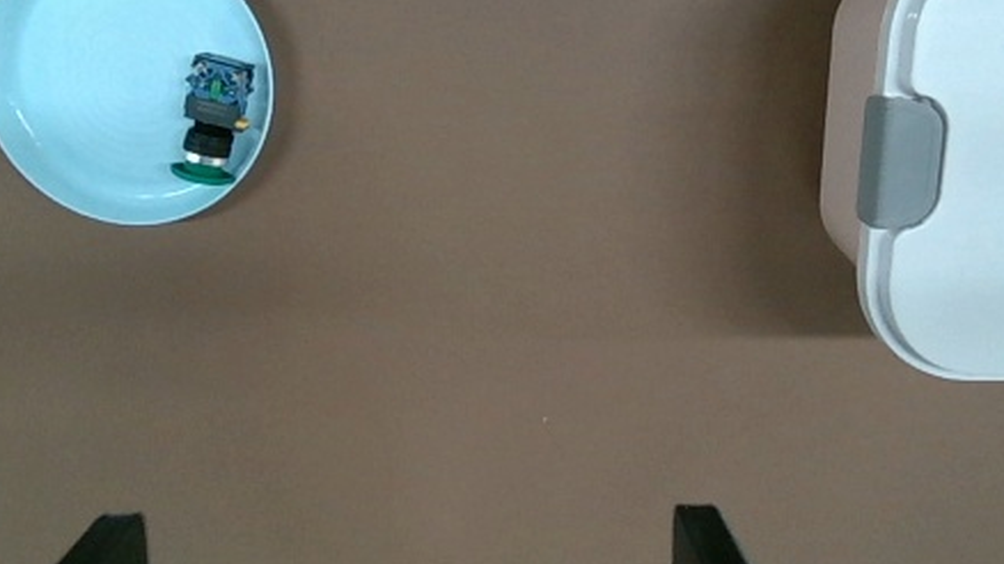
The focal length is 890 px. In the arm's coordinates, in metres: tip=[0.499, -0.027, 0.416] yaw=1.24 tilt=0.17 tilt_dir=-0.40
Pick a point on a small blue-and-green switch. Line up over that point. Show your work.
Small blue-and-green switch: at (214, 115)
Where the gripper would land: (463, 114)
Error right in the image: about -0.151 m
Error up in the image: about 0.008 m
Image right, in the arm's axes = (cos(yaw), sin(yaw)) = (cos(1.24), sin(1.24)) = (0.325, 0.946)
Image up, in the arm's axes = (-sin(yaw), cos(yaw)) = (-0.946, 0.325)
Move = error right * image right + error up * image up = -0.151 * (0.325, 0.946) + 0.008 * (-0.946, 0.325) = (-0.057, -0.140) m
New position = tip + move = (0.499, -0.027) + (-0.057, -0.140) = (0.442, -0.167) m
Length of the move = sqrt((-0.057)^2 + (-0.140)^2) = 0.151 m
Lined up already (within 0.02 m)? 0.151 >= 0.02, so no
